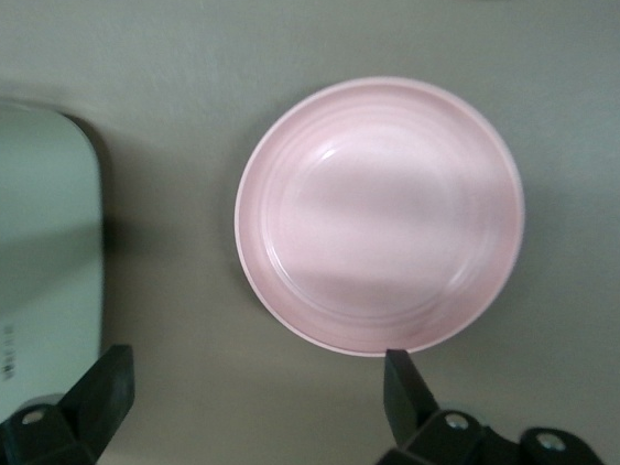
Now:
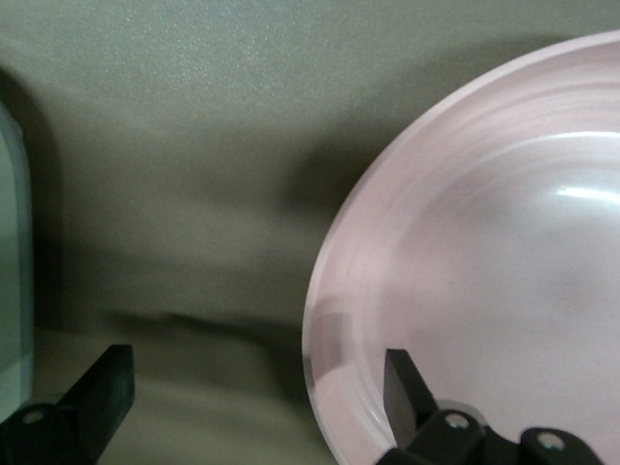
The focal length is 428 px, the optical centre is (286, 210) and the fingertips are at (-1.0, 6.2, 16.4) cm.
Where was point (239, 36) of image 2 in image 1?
[195, 94]
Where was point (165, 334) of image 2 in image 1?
[172, 260]
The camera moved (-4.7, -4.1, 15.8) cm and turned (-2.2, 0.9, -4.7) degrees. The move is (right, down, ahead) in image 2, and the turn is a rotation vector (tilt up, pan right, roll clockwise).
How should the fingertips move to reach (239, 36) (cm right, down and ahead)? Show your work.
Match in image 1: (195, 94)
Lens distortion: small
Corrected for the turn = (195, 94) rotated by (2.2, -0.9, 4.7) degrees = (198, 68)
Disparity in x = 198 − 239 = -41 px
Pixels from centre = 198 − 286 = -88 px
Depth = (focal length × move right − pixels from centre × move ahead) ÷ disparity = (428 × (-4.7) − (-88) × 15.8) ÷ (-41) = (-2011.6 − (-1390.4)) ÷ (-41) = -621.2 ÷ (-41) = 15.2 cm
Right of the camera = (x − centre x) × depth ÷ focal length = (239 − 286) × 15.2 ÷ 428 = -1.7 cm
Down from the camera = (y − centre y) × depth ÷ focal length = (36 − 210) × 15.2 ÷ 428 = -6.2 cm
Offset = (right, down, depth) − fingertips = (-1.7, -6.2, 15.2) − (-1.0, 6.2, 16.4) = (-0.7, -12.4, -1.2) cm
Between the fingers? no
